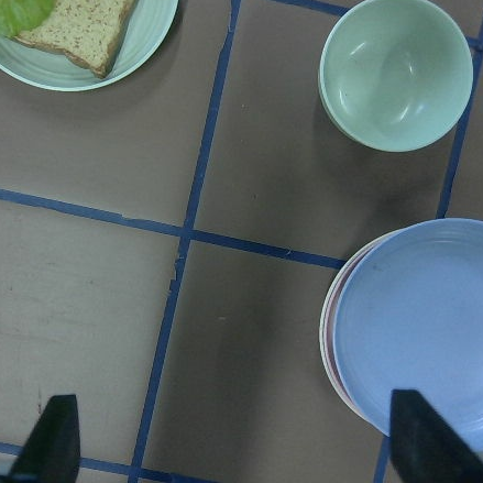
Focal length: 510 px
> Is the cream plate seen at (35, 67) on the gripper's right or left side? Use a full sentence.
For alignment with the cream plate seen at (35, 67), the direction of travel is left.
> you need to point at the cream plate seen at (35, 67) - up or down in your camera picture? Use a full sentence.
As shown by the wrist cam, the gripper reaches the cream plate seen at (35, 67) in aim by moving up.
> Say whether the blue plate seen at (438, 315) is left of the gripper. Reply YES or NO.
NO.
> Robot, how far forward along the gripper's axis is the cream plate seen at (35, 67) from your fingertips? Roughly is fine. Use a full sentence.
The forward distance from the fingertips along the gripper's pointing direction to the cream plate seen at (35, 67) is 0.33 m.
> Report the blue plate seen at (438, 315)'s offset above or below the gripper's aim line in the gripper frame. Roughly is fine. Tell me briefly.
You'd move 0.07 m down.
